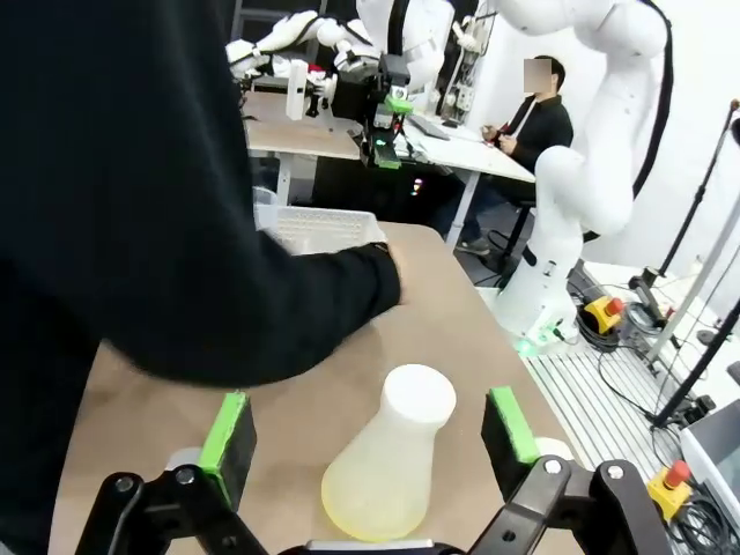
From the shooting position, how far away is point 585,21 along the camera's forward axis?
526mm

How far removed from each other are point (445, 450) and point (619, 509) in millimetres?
391

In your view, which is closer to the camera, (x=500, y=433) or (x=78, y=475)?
(x=500, y=433)

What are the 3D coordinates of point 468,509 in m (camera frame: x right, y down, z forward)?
(0.104, 0.231, 0.381)

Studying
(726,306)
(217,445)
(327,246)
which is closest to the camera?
(217,445)

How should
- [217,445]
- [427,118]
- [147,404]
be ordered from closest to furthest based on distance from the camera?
[217,445] → [147,404] → [427,118]

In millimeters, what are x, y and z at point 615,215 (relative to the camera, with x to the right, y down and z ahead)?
(436, -122, 643)

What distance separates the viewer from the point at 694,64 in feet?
6.220

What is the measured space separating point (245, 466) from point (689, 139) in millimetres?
3080

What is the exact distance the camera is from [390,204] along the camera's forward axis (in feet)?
8.405

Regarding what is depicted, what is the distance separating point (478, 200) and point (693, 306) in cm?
142.9

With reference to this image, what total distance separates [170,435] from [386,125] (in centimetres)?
42.3

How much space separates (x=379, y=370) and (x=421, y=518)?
21.9 cm

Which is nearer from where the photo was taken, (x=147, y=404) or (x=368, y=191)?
(x=147, y=404)

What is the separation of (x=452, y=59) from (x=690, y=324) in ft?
14.583

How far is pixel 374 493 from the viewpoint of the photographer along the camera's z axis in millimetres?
303

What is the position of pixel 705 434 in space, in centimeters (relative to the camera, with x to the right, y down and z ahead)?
(70.2, 31.0, 62.4)

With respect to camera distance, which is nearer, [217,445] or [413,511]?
[217,445]

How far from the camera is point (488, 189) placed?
2.310 m

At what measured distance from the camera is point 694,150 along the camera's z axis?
6.687 ft

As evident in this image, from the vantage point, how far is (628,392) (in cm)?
78.3

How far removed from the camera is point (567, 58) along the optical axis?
3079mm

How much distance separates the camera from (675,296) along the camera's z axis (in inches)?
45.35
